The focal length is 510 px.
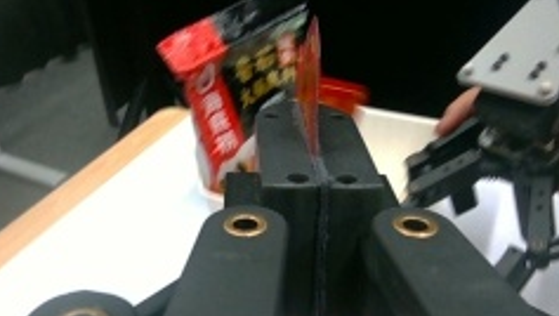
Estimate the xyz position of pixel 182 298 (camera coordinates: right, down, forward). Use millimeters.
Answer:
(-12, 17, 62)

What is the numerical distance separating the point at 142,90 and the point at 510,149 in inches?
57.61

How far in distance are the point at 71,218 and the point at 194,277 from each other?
54.3cm

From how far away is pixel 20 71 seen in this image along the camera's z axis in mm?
2391

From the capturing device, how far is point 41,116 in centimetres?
213.0

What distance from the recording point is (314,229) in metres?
0.091

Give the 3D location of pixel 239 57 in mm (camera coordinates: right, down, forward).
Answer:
(-37, -92, 469)

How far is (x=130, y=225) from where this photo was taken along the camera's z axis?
21.56 inches

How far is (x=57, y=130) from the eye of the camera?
2.019 m

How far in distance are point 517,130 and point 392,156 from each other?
243mm

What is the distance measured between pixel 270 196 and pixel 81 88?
97.05 inches

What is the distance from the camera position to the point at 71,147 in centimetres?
190.7

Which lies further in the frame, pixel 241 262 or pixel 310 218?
pixel 310 218

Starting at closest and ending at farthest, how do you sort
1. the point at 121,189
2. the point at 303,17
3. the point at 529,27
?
the point at 529,27 < the point at 303,17 < the point at 121,189

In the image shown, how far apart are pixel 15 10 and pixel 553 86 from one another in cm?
251.4

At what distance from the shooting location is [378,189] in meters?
0.089

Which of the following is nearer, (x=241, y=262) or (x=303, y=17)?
(x=241, y=262)

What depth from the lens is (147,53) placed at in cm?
156.0

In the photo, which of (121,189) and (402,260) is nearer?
(402,260)

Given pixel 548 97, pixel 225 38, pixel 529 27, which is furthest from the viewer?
pixel 225 38

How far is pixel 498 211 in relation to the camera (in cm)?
53.2

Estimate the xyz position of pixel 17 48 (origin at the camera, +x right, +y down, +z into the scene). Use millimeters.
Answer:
(-1225, -513, 2346)
